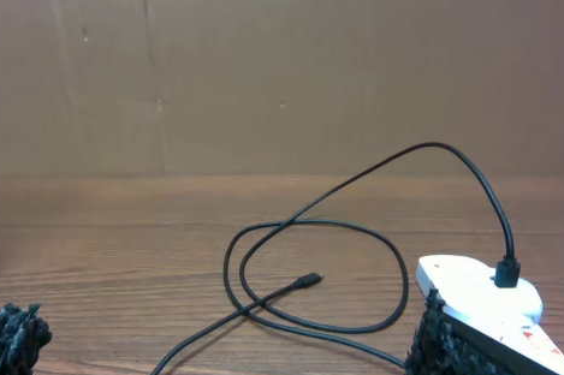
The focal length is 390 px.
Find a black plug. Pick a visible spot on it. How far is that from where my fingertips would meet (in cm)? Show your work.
Where the fingertips would meet: at (227, 327), depth ≈ 9.5 cm
Black plug: at (509, 266), depth ≈ 27.9 cm
Forward = object depth − fingertip depth = 27.9 − 9.5 = 18.4 cm
Right of the fingertips ≈ 20.3 cm
Down from the fingertips ≈ 2.4 cm
Straight-line distance = √(forward² + right² + down²) = √(18.4² + 20.3² + 2.4²) = 27.5 cm
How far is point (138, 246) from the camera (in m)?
0.46
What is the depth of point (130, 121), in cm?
62.8
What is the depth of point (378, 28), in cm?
53.3
